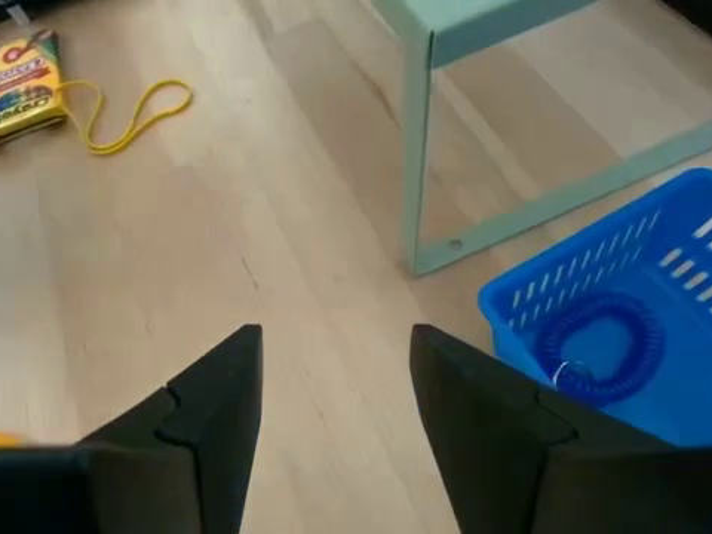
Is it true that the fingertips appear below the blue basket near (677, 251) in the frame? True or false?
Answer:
true
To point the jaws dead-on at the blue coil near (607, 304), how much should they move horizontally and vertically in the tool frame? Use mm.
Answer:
right 137 mm; down 42 mm
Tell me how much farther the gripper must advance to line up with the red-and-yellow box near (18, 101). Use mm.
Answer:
about 286 mm
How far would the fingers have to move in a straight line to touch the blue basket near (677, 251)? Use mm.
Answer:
about 198 mm
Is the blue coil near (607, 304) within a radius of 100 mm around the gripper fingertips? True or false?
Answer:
false
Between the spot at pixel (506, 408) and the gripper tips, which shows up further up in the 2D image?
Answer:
the gripper tips
